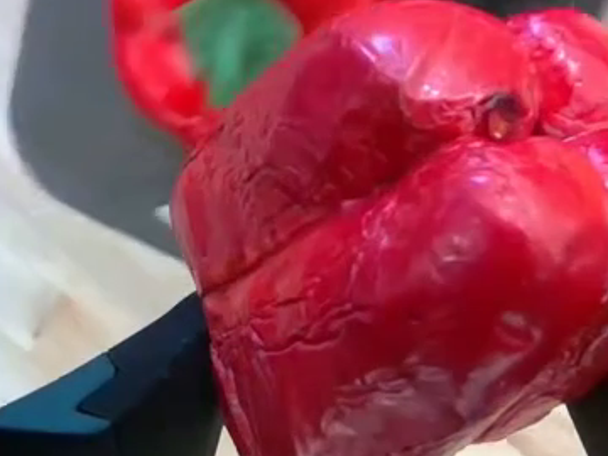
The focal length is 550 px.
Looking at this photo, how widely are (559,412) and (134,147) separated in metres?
0.214

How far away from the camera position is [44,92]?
0.254 metres

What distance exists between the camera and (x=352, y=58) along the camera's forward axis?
0.061m

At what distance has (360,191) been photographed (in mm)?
65

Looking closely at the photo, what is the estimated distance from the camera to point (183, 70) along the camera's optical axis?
148 mm

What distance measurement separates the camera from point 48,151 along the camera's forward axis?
0.261 meters

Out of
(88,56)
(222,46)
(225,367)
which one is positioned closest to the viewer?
(225,367)

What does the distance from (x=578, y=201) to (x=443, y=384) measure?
0.96 inches

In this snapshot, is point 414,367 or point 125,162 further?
point 125,162

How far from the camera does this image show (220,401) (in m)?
0.086

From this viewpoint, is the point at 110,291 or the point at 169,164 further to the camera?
the point at 110,291

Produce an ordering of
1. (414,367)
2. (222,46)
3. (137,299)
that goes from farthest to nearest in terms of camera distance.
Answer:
(137,299) → (222,46) → (414,367)

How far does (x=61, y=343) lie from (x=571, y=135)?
278 millimetres

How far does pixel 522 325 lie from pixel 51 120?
25.0 centimetres

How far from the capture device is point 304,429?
7.1 centimetres

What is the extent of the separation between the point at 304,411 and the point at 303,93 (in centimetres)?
4.0

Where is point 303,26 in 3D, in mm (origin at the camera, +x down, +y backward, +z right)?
(-51, -139, 0)

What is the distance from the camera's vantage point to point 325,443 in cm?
7.0

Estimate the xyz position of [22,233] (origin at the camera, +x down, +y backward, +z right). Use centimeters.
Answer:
(0.3, -27.6, -13.4)

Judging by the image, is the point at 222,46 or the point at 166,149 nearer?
the point at 222,46

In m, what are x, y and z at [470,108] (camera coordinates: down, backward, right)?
(-0.013, -0.058, 0.018)

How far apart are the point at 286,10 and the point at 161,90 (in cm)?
4.0

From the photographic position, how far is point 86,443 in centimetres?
5.6
